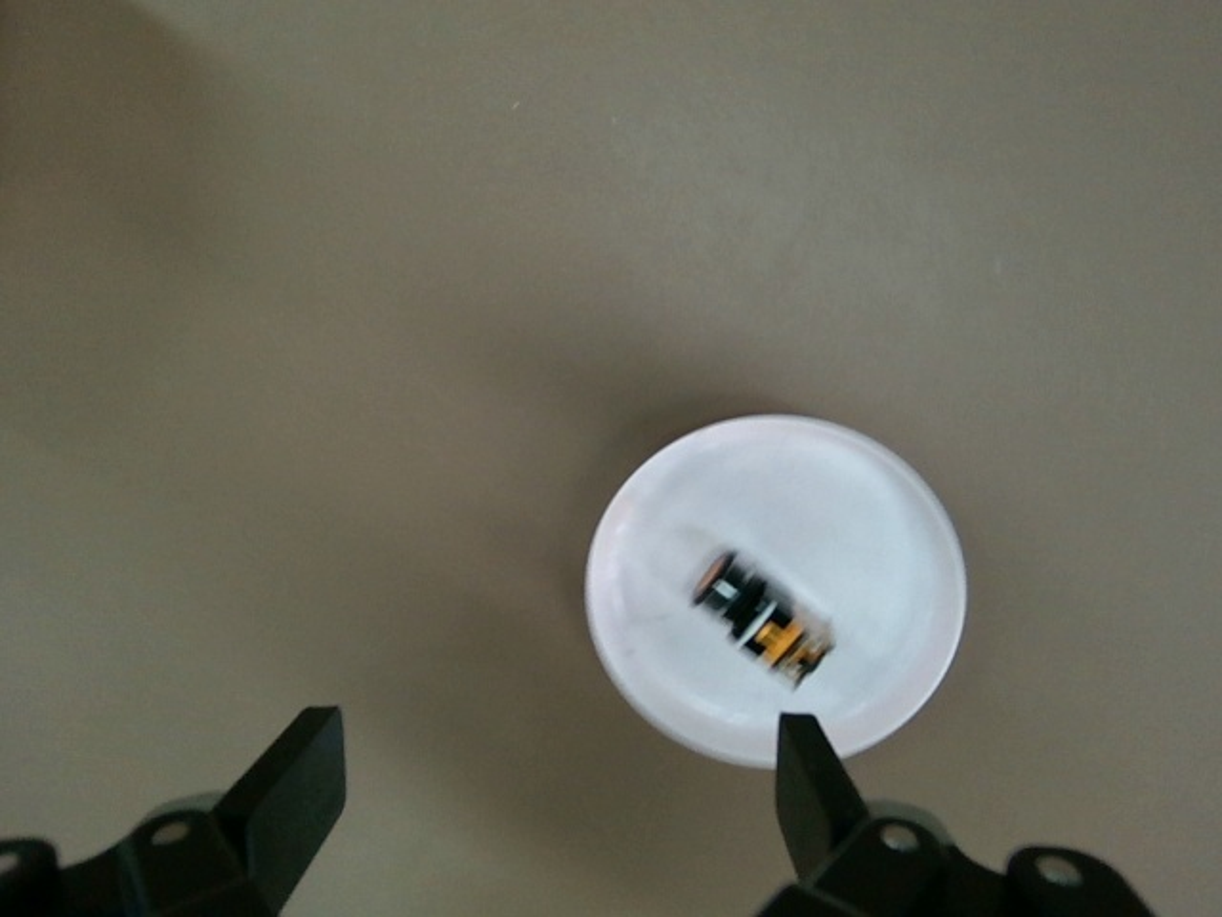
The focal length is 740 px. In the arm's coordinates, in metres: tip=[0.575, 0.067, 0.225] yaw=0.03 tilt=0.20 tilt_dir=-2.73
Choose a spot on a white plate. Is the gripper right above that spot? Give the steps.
White plate: pixel (804, 495)
Going straight down, the gripper lands at: (668, 498)
Gap right in the image ≈ 0.067 m
Gap up in the image ≈ 0.003 m
Image right, in the arm's axes = (cos(yaw), sin(yaw)) = (cos(0.03), sin(0.03)) = (1.000, 0.030)
Image up, in the arm's axes = (-sin(yaw), cos(yaw)) = (-0.030, 1.000)
Move = gap right × image right + gap up × image up = 0.067 × (1.000, 0.030) + 0.003 × (-0.030, 1.000) = (0.067, 0.005) m
New position = tip + move = (0.575, 0.067) + (0.067, 0.005) = (0.642, 0.072) m
Distance to move = √(0.067² + 0.005²) = 0.067 m
Lined up (within 0.02 m)? 0.067 ≥ 0.02, so no
